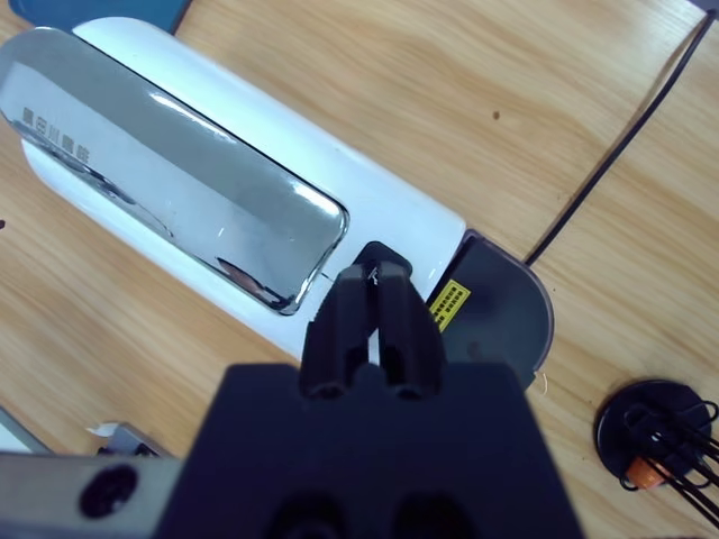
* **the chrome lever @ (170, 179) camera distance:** 13 cm
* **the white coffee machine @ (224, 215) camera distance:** 13 cm
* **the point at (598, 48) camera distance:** 30 cm
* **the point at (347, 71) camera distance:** 33 cm
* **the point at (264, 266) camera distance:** 13 cm
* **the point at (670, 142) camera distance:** 30 cm
